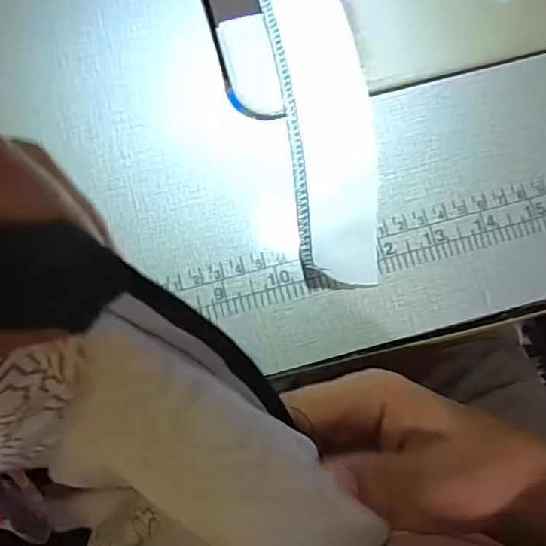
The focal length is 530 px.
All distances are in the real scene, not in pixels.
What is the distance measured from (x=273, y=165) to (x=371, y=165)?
4.8cm

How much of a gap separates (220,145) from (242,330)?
9.3 cm

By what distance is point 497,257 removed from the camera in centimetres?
25.0

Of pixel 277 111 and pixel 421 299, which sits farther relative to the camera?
pixel 277 111

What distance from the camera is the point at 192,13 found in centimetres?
28.9

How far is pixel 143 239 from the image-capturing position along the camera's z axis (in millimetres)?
260

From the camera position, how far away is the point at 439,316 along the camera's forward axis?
0.24 metres

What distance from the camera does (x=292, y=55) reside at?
280 millimetres

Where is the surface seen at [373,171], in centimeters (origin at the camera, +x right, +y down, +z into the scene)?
(4.9, -4.9, 26.3)

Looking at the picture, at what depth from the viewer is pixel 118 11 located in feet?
0.95

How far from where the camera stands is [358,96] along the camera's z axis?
0.27 m

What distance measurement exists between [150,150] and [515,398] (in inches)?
12.92

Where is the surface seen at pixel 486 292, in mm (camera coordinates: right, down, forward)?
(101, 10, 246)

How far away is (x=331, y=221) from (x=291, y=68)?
0.08 metres

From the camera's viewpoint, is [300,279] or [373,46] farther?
[373,46]

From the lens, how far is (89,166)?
269 mm

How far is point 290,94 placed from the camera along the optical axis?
275 mm

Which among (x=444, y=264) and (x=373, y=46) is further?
(x=373, y=46)

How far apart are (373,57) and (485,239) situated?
107mm

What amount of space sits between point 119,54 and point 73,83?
27mm

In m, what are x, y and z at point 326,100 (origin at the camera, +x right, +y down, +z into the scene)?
(0.027, -0.084, 0.273)
